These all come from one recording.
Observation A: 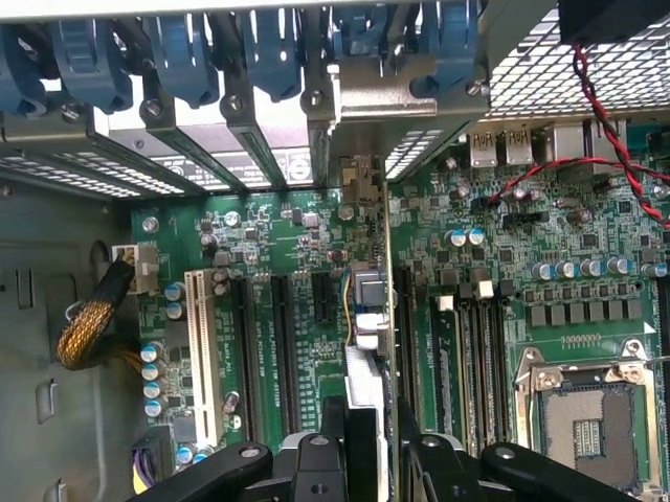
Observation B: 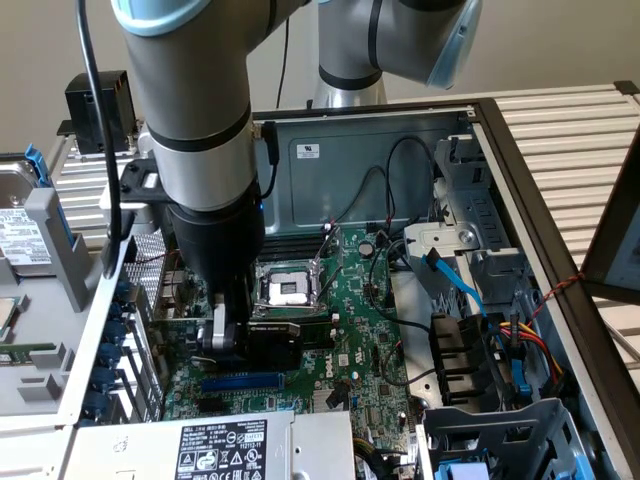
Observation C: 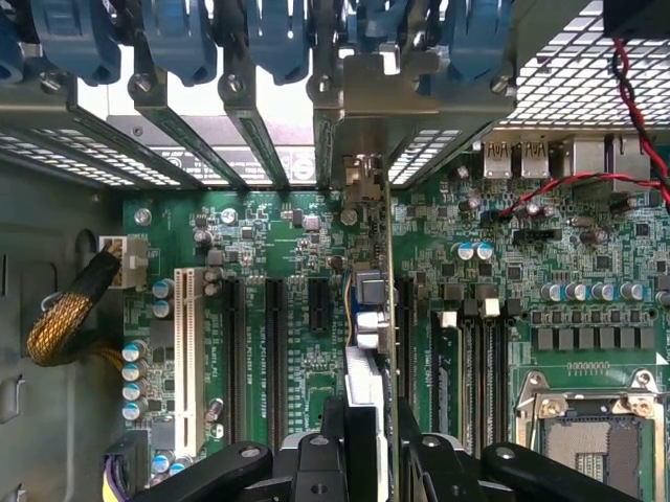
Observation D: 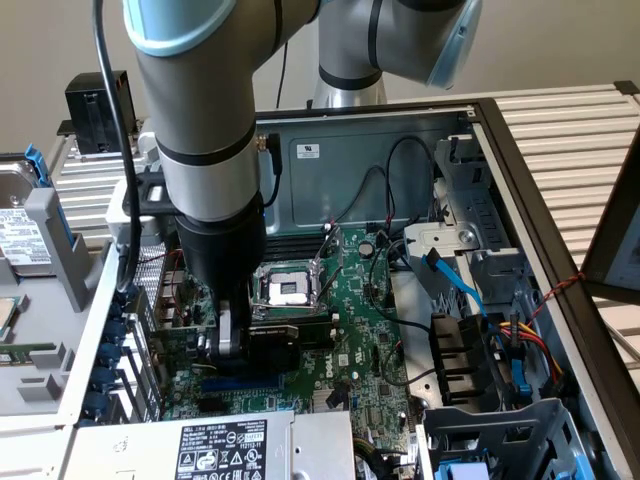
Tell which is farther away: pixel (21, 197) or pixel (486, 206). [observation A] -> pixel (486, 206)
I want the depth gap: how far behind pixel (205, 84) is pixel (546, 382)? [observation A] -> 11.9 centimetres
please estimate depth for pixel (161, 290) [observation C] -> 19.3 centimetres
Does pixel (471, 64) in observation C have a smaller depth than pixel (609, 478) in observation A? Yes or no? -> yes
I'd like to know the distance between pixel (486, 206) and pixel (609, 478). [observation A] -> 16.1 centimetres
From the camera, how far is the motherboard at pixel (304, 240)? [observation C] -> 20.3 centimetres
